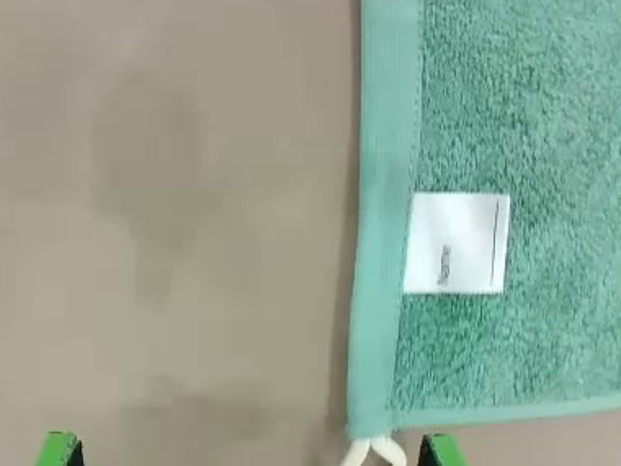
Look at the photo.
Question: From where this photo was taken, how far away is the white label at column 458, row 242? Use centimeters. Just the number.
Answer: 18.2

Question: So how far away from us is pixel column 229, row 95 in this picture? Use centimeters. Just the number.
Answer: 16.4

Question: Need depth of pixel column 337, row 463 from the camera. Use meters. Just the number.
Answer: 0.197

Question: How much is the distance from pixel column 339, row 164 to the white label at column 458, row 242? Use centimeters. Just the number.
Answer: 4.5

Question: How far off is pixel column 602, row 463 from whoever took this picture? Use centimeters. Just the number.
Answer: 21.6

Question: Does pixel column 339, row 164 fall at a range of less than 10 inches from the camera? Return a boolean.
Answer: true

